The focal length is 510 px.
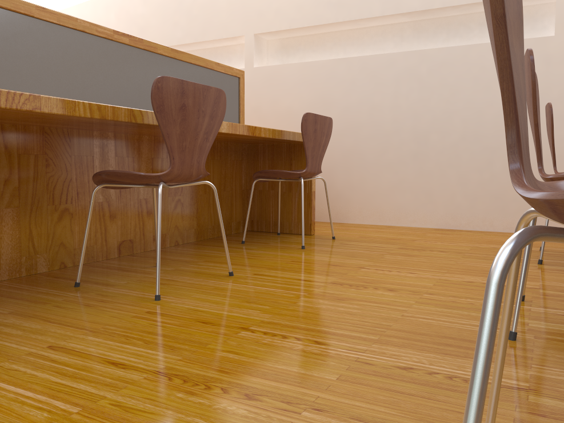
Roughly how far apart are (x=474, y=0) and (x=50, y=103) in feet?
9.28

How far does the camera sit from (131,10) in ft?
15.1

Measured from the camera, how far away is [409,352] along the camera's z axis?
3.69 ft

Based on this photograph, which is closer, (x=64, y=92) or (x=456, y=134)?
(x=64, y=92)

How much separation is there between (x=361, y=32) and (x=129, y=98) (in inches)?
84.1

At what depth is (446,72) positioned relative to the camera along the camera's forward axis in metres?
3.37

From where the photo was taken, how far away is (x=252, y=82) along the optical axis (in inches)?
160

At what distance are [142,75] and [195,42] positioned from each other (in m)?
2.01

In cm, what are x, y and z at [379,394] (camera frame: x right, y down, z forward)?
(18, 33, 92)

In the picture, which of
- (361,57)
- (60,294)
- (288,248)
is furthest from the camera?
(361,57)

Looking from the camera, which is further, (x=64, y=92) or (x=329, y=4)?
(x=329, y=4)

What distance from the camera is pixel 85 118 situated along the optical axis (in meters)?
1.56

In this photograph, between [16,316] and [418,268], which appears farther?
[418,268]

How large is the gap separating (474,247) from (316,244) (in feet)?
2.66

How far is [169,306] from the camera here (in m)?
1.49

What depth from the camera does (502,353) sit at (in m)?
0.67

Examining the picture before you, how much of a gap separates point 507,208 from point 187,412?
9.57 feet

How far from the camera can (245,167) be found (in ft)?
10.6

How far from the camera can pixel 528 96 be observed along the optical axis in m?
1.24

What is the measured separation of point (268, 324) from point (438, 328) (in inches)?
17.1

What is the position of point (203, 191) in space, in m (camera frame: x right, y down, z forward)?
(-0.44, -0.11, 2.84)

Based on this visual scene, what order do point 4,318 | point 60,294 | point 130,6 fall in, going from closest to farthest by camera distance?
point 4,318
point 60,294
point 130,6

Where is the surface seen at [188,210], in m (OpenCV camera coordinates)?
(-0.50, -0.01, 2.72)
